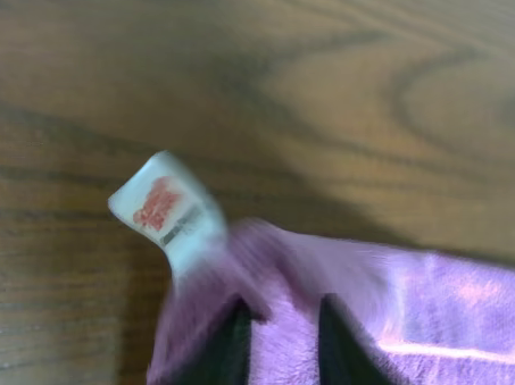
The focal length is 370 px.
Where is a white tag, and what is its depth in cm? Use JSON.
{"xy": [163, 203], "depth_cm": 14.0}
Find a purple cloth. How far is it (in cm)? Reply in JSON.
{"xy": [468, 321], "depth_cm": 20.5}
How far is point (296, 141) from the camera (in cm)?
17.5
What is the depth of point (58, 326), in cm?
12.3
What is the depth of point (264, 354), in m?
0.15
